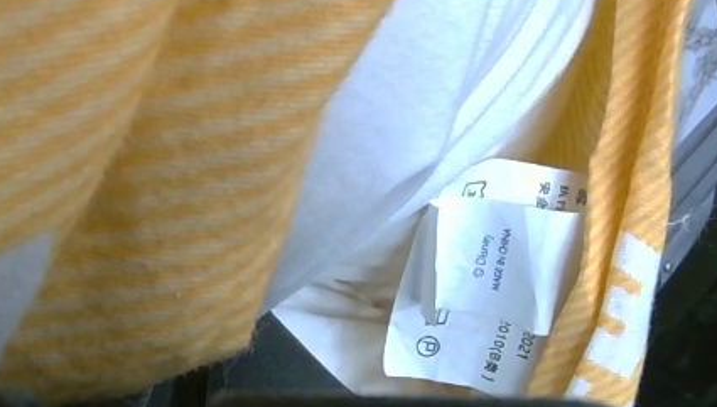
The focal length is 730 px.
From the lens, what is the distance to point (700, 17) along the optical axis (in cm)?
61.2

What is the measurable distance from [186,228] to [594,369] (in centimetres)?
10.3

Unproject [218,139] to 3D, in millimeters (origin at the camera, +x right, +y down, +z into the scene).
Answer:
(-13, -6, 66)

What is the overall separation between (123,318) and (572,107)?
4.04 inches

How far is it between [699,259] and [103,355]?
0.665 ft

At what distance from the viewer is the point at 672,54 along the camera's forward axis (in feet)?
0.46

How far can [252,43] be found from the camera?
0.209 feet

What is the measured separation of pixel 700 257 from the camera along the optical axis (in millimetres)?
233

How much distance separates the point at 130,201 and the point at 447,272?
0.09 metres

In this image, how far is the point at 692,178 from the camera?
0.64m

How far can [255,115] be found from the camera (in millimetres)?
66

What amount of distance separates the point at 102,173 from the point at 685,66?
2.013 ft

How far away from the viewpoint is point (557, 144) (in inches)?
5.85

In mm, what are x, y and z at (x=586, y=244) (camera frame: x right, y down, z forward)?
(42, 7, 145)

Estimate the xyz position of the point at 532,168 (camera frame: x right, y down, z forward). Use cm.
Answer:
(3.2, -0.7, 14.2)

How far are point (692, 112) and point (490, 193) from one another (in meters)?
0.54

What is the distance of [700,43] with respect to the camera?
617 mm

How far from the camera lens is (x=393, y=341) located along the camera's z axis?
15.5cm

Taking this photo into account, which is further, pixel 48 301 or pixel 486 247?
pixel 486 247
